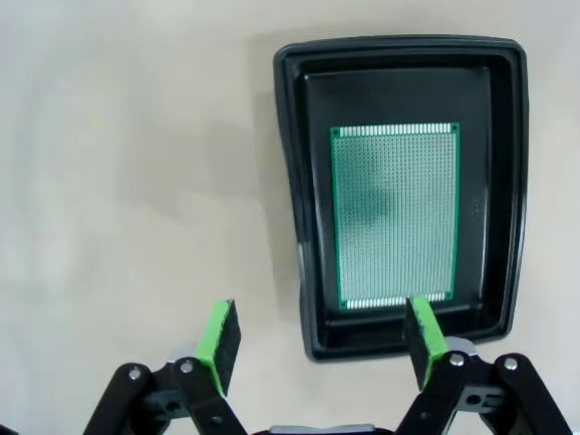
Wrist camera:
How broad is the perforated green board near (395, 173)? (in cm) 8.0cm.
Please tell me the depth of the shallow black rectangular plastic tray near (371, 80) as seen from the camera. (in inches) 8.0in.
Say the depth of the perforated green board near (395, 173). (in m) 0.217m.
